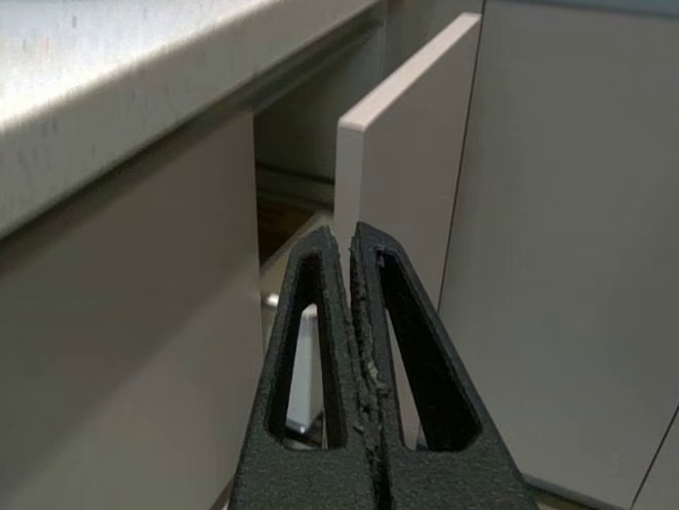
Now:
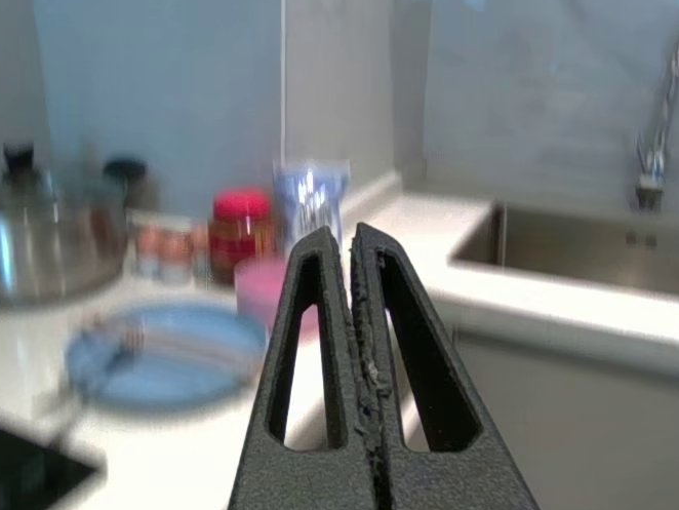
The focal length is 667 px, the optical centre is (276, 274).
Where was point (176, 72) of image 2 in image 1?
out of view
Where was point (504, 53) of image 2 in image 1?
out of view
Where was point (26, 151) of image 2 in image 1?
out of view
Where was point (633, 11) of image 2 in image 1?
out of view
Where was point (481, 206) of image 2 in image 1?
out of view
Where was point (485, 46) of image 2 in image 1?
out of view
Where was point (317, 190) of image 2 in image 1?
out of view
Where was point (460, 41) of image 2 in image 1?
out of view
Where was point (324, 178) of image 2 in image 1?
out of view
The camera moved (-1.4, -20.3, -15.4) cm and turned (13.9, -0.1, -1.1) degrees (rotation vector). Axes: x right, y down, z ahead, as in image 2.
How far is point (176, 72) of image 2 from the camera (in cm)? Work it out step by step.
Same point in image 1: out of view, so can't triangulate
Depth ≈ 89.3 cm
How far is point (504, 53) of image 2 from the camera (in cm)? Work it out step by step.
Same point in image 1: out of view, so can't triangulate
Depth ≈ 128.2 cm
